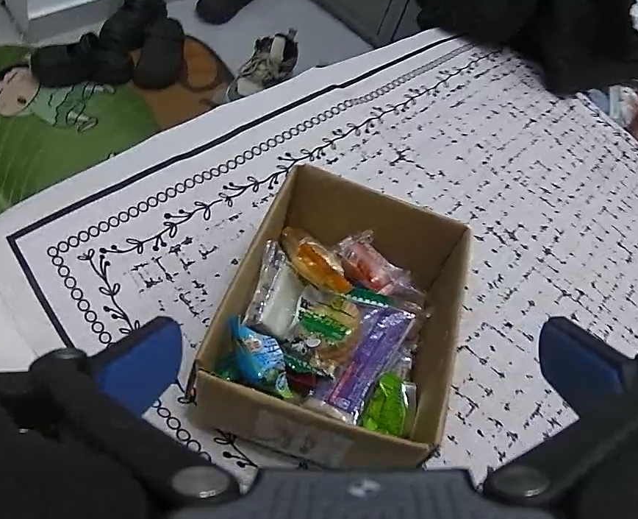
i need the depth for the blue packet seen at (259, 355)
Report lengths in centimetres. 35.4cm
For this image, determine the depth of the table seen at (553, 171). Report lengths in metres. 0.636m
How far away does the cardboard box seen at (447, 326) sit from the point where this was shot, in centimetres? 38.7cm
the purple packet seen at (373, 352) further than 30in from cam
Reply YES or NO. NO
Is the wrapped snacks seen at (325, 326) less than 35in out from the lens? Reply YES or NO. YES
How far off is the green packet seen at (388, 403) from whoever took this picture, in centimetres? 37.0cm
